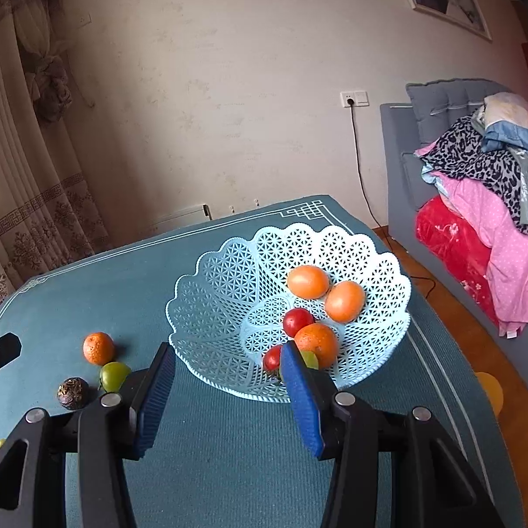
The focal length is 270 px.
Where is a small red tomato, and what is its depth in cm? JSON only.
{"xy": [296, 319], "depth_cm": 23.0}
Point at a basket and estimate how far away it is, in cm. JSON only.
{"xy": [226, 311], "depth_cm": 28.8}
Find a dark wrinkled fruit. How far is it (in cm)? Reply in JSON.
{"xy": [73, 392], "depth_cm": 23.5}
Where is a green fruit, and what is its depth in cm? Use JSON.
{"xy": [112, 374], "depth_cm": 23.5}
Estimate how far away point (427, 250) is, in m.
1.168
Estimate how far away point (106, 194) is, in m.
1.354
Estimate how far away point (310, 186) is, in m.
1.406
